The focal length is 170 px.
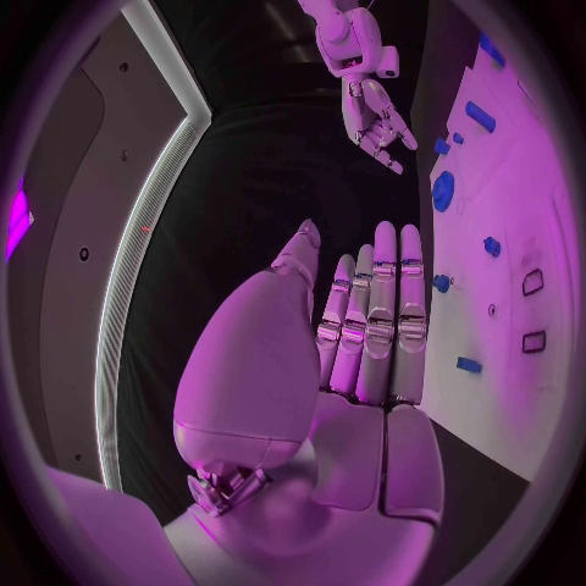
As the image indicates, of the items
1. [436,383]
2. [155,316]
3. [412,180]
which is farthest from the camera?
[155,316]

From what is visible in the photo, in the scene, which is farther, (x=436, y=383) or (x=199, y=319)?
(x=199, y=319)

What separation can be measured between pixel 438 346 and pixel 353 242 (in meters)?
0.48

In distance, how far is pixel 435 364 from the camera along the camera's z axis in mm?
179

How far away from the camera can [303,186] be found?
71.9cm

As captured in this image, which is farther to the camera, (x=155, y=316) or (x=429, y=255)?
(x=155, y=316)

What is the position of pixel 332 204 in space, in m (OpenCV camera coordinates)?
(0.155, -0.305, 0.664)

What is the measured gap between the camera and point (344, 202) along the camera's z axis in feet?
2.14

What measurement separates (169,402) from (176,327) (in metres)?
0.32

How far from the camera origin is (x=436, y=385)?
6.43 inches

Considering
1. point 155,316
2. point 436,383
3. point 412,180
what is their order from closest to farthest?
1. point 436,383
2. point 412,180
3. point 155,316

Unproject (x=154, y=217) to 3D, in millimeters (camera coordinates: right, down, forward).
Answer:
(-1177, -500, 1018)

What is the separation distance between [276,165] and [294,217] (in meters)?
0.33

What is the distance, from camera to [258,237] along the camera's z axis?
27.96 inches

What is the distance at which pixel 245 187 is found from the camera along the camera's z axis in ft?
2.67

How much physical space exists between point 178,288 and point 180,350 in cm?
27.6

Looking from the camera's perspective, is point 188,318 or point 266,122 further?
point 266,122

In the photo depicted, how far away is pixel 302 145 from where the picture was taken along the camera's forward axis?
2.584 feet

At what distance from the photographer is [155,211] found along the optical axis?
3.337ft

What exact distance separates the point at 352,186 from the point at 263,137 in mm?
688

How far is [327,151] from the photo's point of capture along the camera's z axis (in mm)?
737

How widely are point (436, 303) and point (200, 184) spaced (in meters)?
1.32

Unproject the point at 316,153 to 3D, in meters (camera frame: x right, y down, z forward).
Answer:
(0.107, -0.589, 0.750)
